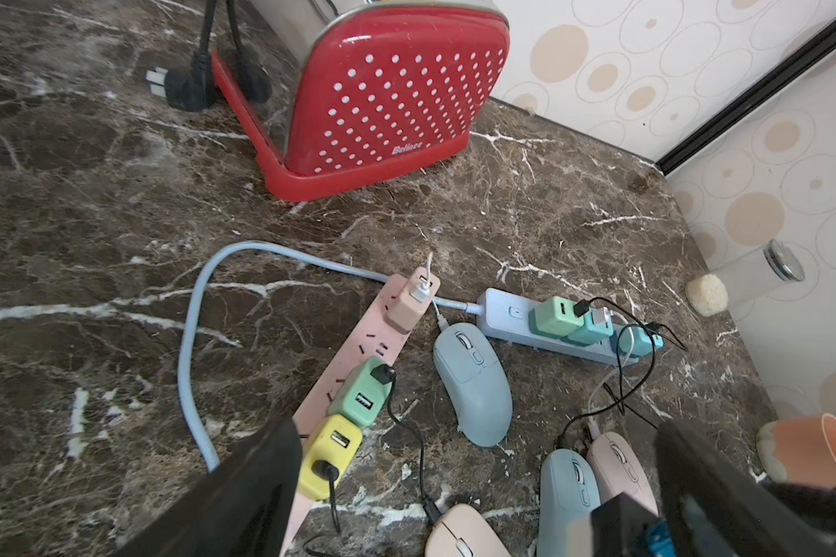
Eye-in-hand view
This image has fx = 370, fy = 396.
Distance of the blue mouse at 464,357 from the gripper fingertips in inches? No need to be exact.
The blue mouse at 464,357 is located 10 inches from the end effector's fingertips.

Distance of the pink power strip at 373,338 from the gripper fingertips in inches? No need to be exact.
The pink power strip at 373,338 is located 10 inches from the end effector's fingertips.

Distance of the green adapter at 362,396 from the gripper fingertips in inches? No need to be exact.
The green adapter at 362,396 is located 7 inches from the end effector's fingertips.

Distance of the yellow charger at 332,444 from the gripper fingertips in inches? No need to be exact.
The yellow charger at 332,444 is located 7 inches from the end effector's fingertips.

